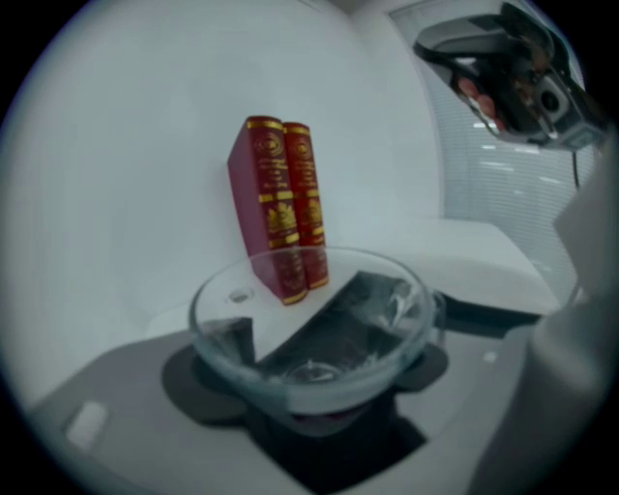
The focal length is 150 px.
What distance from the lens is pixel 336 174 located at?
1.547 feet

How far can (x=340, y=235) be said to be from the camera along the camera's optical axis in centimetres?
53.4

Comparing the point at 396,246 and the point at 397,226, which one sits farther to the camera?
the point at 397,226

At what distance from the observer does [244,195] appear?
21.8cm

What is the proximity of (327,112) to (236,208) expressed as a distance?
0.461 m

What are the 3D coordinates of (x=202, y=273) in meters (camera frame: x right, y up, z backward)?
(-0.233, -0.056, -0.273)

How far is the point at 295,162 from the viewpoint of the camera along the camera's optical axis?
19.0 cm

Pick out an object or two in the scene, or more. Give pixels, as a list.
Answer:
- cup (314, 330)

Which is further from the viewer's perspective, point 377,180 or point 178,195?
point 377,180

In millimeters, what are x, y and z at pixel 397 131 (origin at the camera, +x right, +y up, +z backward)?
(531, 707, -665)

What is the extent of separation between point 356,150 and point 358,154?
0.74 inches

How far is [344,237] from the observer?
52.6 centimetres

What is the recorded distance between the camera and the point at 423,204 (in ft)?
2.356

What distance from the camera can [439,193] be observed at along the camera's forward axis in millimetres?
631

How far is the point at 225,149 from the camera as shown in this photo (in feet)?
0.843

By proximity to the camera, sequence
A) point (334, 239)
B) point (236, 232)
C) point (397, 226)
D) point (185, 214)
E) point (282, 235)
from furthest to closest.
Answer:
point (397, 226), point (334, 239), point (236, 232), point (185, 214), point (282, 235)

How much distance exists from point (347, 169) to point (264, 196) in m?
0.449

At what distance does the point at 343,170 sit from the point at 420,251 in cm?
37.4
